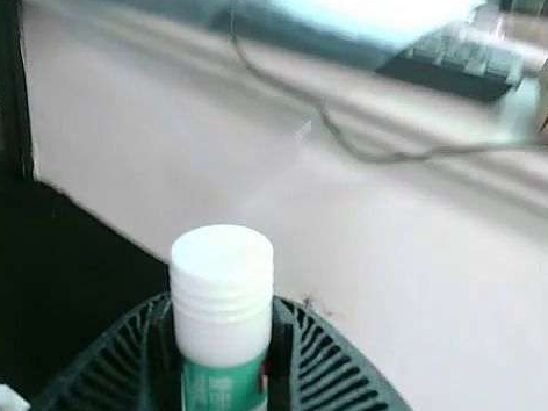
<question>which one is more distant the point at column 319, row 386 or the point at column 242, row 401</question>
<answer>the point at column 242, row 401</answer>
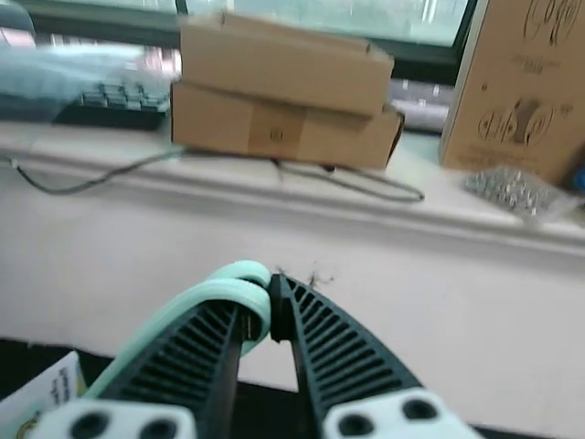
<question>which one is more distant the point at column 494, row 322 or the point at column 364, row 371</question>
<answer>the point at column 494, row 322</answer>
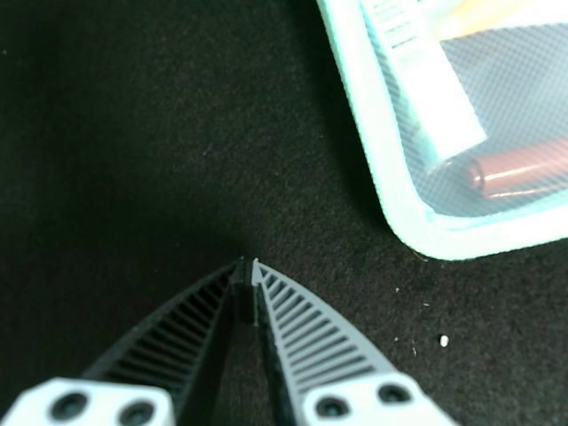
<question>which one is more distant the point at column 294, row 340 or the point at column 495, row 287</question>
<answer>the point at column 495, row 287</answer>
